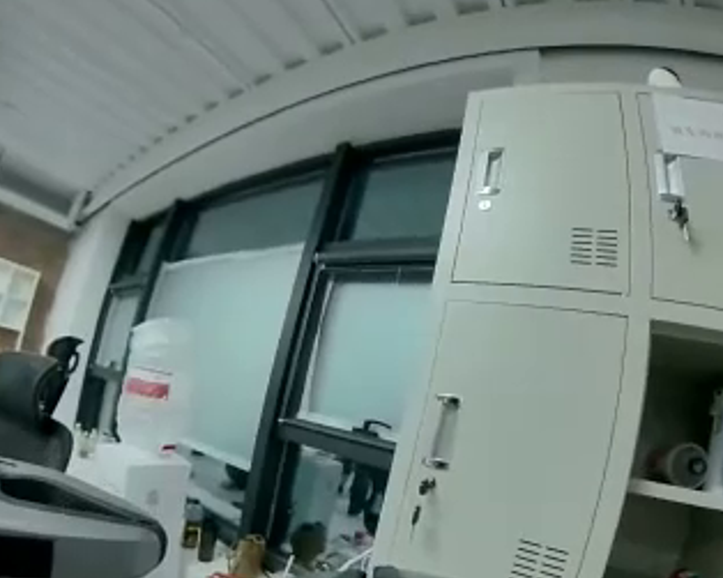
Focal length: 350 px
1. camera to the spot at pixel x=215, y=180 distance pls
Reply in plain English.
It's 104.2 in away.
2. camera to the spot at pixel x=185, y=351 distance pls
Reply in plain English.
It's 50.6 in away.
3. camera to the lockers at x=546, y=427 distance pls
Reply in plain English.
It's 15.5 in away.
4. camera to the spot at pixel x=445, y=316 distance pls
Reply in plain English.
It's 21.1 in away.
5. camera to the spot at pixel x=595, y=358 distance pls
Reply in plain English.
It's 15.9 in away.
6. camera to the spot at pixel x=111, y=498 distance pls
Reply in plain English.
It's 5.7 in away.
